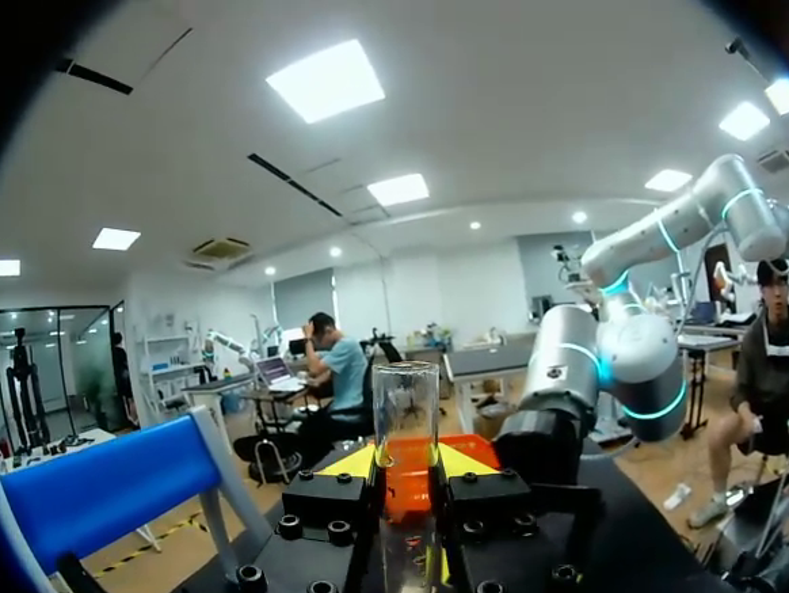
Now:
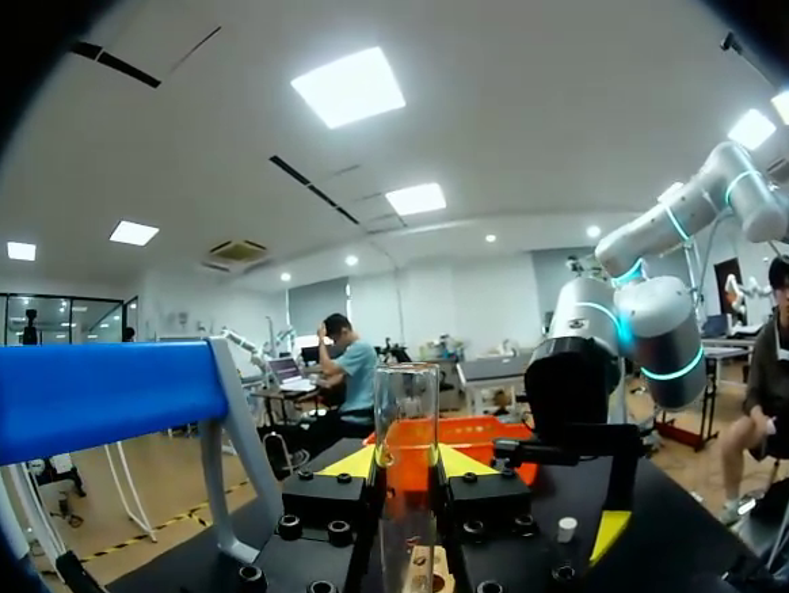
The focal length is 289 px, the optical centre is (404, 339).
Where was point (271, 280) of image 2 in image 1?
[256, 274]
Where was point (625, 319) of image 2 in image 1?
[606, 361]
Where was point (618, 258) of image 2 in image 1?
[605, 269]
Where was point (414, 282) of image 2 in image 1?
[399, 271]
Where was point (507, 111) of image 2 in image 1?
[491, 101]
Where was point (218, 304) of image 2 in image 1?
[204, 302]
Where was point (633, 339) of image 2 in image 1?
[613, 381]
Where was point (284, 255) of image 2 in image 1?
[267, 250]
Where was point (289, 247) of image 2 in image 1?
[272, 242]
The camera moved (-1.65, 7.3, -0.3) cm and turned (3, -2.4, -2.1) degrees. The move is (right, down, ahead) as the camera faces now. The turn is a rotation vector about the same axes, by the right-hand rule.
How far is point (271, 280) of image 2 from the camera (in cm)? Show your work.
Same point in image 1: (256, 274)
Lens distortion: too large to triangulate
Depth by eye ~ 504.0 cm
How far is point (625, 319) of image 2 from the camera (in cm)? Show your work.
Same point in image 1: (606, 361)
Lens distortion: too large to triangulate
Depth by eye ~ 27.6 cm
